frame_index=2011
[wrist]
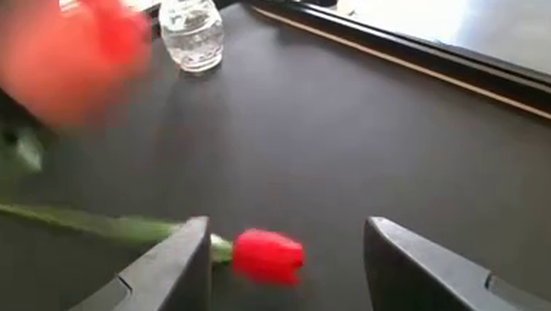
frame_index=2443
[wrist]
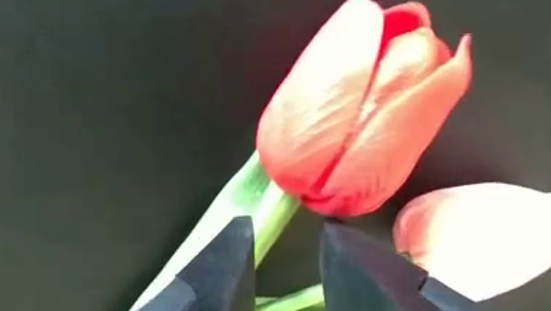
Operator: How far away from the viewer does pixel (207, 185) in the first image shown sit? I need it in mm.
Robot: 405
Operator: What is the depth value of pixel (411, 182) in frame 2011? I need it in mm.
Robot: 371
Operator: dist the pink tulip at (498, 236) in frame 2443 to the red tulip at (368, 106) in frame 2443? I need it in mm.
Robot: 53
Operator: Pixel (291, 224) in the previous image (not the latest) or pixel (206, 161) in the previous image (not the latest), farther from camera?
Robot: pixel (206, 161) in the previous image (not the latest)
